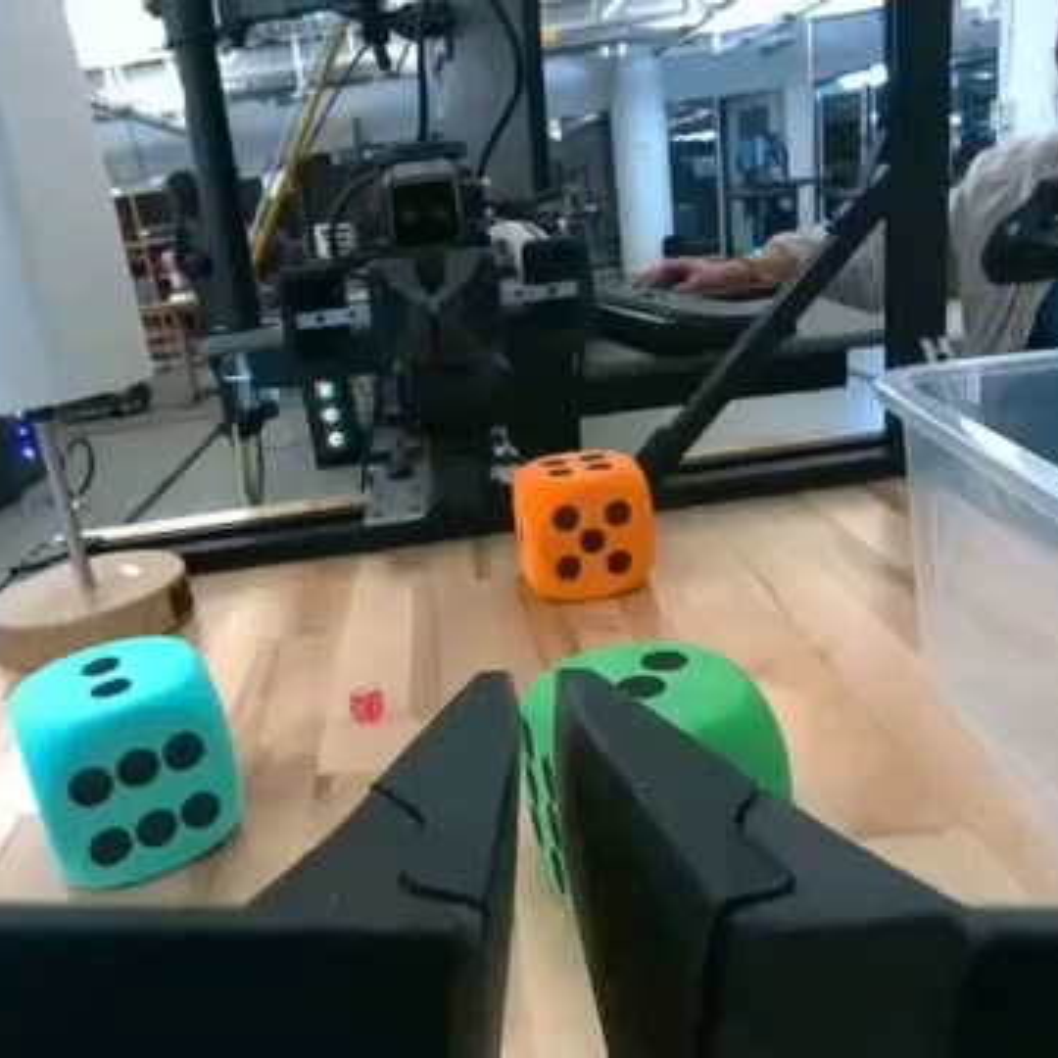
Comparing the central green die at (695, 689) with the soft orange-red die at (583, 498), the object at greater depth is the soft orange-red die.
A gripper closing on the teal die at (121, 724) needs an opening of about 0.078 metres.
The estimated distance from the soft orange-red die at (583, 498) to the teal die at (121, 724) is 0.318 metres.
The teal die at (121, 724) is at a depth of 0.376 metres.
